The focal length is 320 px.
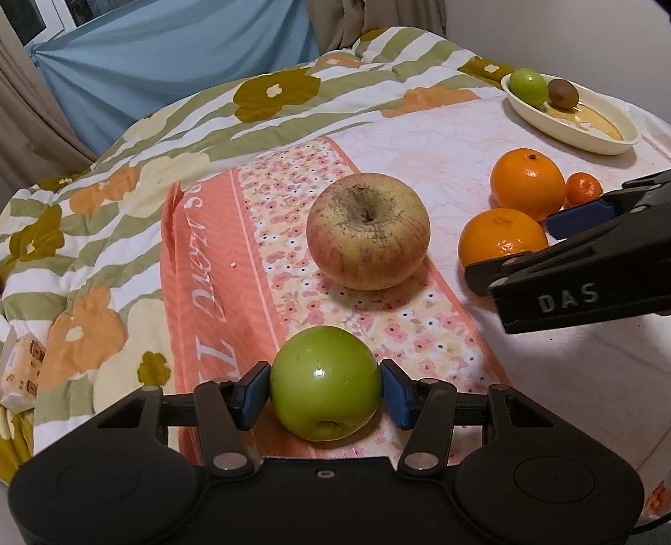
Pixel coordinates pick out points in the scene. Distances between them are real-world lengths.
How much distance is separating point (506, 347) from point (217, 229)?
0.24m

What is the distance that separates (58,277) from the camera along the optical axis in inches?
22.53

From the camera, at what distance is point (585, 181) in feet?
0.65

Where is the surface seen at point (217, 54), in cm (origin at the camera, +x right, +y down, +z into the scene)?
(-50.1, -96.6, 111.2)

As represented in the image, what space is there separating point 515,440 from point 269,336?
16.2cm

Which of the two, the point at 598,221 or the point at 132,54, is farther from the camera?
the point at 132,54

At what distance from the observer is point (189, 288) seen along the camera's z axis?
0.18m

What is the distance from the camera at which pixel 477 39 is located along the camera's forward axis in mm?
1059

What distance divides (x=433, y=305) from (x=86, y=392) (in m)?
0.54

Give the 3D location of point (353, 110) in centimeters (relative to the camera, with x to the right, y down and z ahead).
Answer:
(4.9, -41.1, 75.0)

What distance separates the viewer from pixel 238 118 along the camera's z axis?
0.82 m

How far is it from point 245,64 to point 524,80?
1301 millimetres

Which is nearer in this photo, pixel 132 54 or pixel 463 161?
pixel 463 161

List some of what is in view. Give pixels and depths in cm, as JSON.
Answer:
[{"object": "large yellow-red apple", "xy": [368, 230], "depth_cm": 16.6}, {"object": "small green apple", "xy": [326, 381], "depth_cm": 12.2}]

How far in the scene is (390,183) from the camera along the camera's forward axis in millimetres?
179

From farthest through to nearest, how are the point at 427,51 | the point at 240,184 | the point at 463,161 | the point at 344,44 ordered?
the point at 344,44
the point at 427,51
the point at 240,184
the point at 463,161

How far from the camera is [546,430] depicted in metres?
0.06

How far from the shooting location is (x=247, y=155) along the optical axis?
700 millimetres
